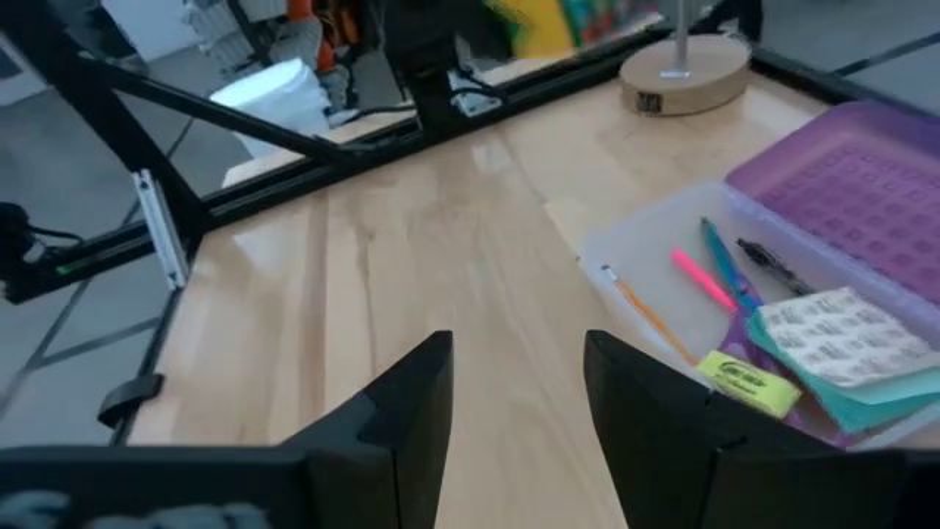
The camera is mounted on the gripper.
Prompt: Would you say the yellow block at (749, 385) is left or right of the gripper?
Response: Right

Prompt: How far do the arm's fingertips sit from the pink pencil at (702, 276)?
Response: 28.8 centimeters

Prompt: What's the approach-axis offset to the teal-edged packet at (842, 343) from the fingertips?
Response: 13.7 centimeters

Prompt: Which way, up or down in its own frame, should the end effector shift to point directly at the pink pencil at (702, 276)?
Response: Down

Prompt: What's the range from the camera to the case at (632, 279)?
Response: 37.5 centimeters

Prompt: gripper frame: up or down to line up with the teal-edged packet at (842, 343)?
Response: Down

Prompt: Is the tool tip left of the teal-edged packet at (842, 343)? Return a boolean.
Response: True

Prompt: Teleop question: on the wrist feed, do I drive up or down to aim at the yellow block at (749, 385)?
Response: Down

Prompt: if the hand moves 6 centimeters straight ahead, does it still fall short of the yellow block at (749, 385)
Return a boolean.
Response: True

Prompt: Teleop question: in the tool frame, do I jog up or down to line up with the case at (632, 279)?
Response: Down

